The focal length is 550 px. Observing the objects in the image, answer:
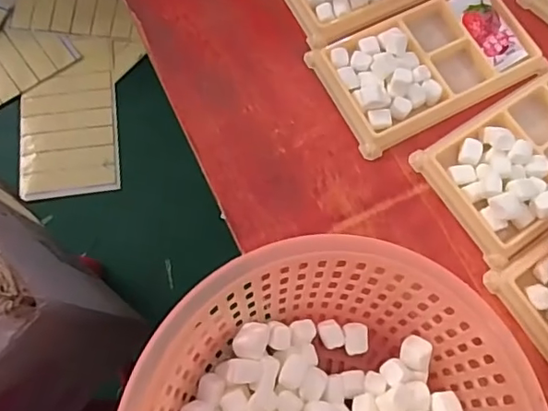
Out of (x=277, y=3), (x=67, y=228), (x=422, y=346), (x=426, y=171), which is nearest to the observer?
(x=422, y=346)

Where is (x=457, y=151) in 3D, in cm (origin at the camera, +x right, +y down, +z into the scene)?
(11.0, -3.2, 31.9)

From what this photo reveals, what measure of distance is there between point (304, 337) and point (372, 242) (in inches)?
2.57

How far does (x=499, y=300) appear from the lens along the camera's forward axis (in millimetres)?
303

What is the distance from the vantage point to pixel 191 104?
33.4 cm

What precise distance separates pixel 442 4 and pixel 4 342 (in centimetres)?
32.8

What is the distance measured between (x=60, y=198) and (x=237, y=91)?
2.437ft

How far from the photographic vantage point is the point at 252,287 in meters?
0.251

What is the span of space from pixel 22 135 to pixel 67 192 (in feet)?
0.495

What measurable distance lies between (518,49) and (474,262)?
14.3cm

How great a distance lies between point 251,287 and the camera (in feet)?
0.821

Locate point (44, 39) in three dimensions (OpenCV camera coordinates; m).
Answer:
(-0.444, -0.325, 1.072)

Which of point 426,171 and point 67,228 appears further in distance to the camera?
point 67,228

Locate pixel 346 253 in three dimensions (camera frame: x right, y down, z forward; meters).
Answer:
(0.033, 0.022, 0.250)

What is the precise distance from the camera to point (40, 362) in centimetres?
37.4

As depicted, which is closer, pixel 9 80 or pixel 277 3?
pixel 277 3

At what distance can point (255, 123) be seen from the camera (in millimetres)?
332

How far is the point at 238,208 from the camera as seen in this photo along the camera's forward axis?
31.6 centimetres

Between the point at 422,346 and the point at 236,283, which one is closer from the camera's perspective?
the point at 236,283

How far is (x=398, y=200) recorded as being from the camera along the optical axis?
318 mm

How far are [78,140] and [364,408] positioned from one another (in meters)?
0.877

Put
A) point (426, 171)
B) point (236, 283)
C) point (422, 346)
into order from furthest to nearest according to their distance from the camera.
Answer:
1. point (426, 171)
2. point (422, 346)
3. point (236, 283)

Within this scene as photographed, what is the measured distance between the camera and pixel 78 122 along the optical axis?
1029 millimetres
